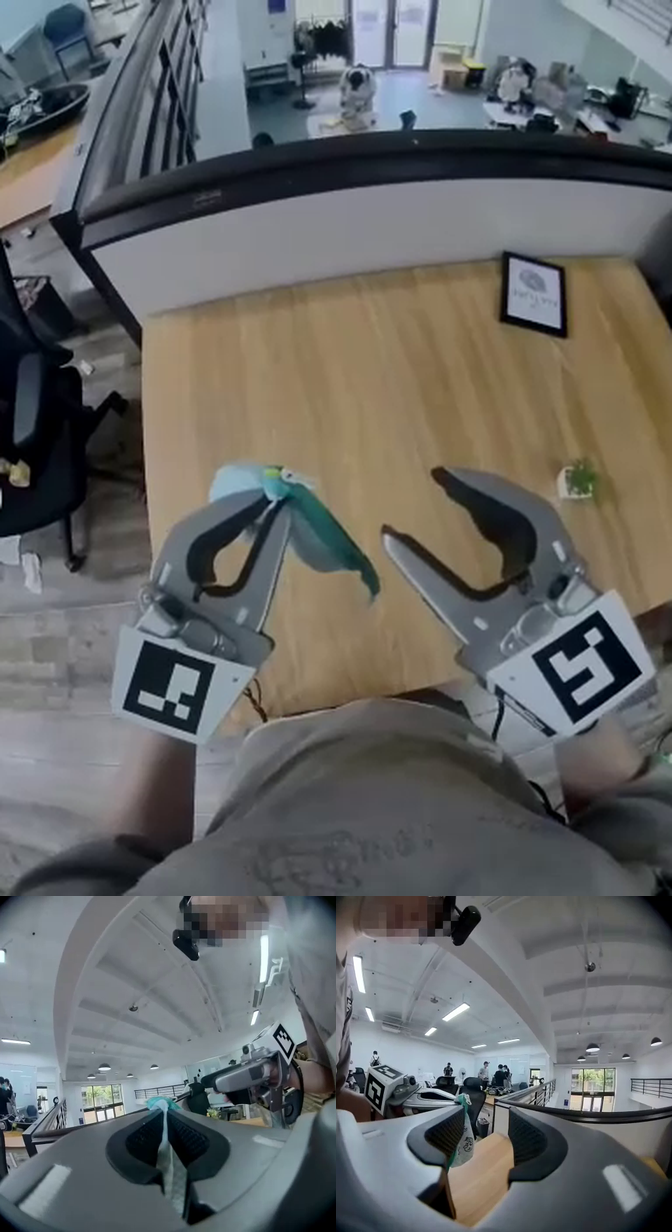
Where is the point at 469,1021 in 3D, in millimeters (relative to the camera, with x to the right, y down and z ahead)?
(-1629, -2104, 4379)

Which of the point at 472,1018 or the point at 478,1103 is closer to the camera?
the point at 478,1103

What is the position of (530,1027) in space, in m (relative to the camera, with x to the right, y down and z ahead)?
(0.539, -0.715, 1.906)

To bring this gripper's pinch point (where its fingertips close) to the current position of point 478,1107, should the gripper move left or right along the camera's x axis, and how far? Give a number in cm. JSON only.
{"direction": "left", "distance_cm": 28.7}

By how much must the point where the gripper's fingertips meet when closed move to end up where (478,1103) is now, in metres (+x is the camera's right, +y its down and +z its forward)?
(-0.302, 0.471, 1.108)

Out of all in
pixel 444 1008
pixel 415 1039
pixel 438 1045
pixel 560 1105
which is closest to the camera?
pixel 444 1008

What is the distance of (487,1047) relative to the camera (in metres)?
6.684

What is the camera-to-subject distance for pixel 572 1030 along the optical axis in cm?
455.1

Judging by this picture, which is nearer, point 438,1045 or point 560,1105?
point 438,1045

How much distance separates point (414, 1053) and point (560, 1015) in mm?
7376

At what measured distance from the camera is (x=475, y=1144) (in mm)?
561

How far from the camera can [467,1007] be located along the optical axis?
2.139 metres

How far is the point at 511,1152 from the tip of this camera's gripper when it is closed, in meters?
0.673

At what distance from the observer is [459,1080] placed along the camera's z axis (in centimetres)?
632.8

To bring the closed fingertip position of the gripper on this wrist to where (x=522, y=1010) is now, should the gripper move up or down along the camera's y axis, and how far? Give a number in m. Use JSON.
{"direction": "up", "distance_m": 0.833}

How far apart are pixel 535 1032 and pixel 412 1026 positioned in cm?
583.9

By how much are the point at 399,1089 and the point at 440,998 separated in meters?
3.780

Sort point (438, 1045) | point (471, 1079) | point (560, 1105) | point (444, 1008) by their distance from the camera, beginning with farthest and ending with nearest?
point (560, 1105)
point (438, 1045)
point (444, 1008)
point (471, 1079)

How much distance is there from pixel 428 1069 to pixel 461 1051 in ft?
8.505

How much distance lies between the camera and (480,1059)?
6687mm

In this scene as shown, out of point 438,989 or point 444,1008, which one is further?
point 444,1008

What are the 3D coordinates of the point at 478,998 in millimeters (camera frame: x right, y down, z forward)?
(-818, -2251, 2909)

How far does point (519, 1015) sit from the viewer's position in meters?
1.489

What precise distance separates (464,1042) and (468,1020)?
2.524 meters

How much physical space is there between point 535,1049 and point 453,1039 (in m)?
5.180

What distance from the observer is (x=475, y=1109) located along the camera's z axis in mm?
1200

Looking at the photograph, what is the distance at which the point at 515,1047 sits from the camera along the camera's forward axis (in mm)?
5994
